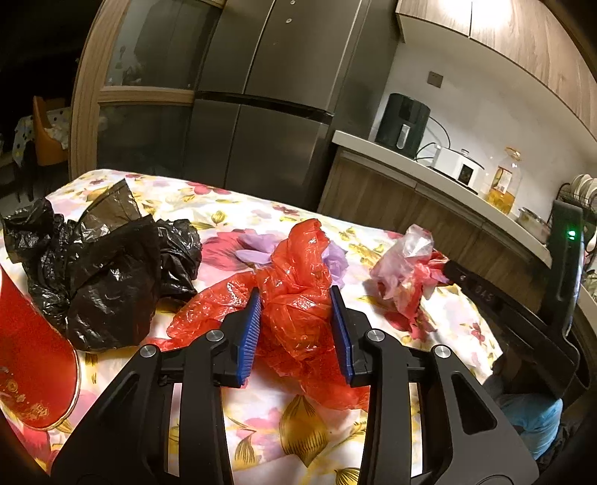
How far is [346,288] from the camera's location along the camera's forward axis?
0.778ft

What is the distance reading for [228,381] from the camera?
0.060m

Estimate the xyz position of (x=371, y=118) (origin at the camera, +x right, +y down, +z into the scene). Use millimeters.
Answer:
(414, -659, 1081)

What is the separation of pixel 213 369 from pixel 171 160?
1303 millimetres

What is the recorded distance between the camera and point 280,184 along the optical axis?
0.814 m

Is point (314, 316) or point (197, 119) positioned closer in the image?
point (314, 316)

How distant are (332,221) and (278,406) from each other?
347 millimetres

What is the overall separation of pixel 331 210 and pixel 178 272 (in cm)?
79.8

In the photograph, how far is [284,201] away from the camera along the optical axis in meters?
0.828

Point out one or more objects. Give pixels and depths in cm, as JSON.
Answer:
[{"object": "crumpled orange-red plastic bag", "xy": [298, 298], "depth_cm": 10.7}, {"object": "steel fridge", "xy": [280, 112], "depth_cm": 71.4}, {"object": "floral tablecloth", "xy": [261, 417], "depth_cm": 10.2}]

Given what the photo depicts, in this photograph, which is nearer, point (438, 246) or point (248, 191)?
point (438, 246)

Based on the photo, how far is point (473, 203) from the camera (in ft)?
1.955

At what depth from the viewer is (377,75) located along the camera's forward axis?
864 millimetres

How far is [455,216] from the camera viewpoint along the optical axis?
657 millimetres

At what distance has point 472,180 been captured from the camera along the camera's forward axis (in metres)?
0.755

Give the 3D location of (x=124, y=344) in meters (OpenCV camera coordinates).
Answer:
(-0.099, 0.062, 0.092)

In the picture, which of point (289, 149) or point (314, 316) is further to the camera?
point (289, 149)

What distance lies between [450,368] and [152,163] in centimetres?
130.6
